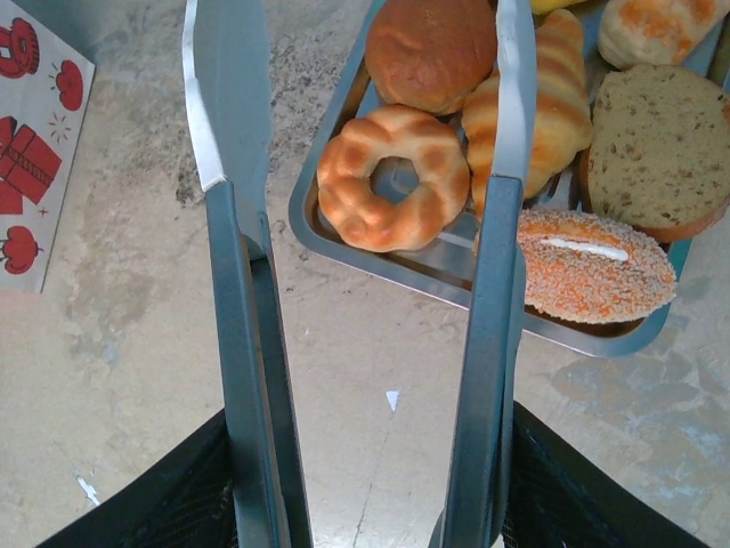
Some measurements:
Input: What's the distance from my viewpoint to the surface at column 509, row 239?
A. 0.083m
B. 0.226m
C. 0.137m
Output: A.
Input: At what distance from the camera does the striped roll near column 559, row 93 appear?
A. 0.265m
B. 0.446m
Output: A.
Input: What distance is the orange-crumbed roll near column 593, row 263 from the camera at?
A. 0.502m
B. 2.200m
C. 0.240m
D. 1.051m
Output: C.
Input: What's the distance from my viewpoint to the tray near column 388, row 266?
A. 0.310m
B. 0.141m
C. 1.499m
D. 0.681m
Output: A.
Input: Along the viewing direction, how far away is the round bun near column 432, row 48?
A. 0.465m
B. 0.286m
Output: B.
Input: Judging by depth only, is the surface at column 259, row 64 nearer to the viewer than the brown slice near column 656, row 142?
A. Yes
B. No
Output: A.
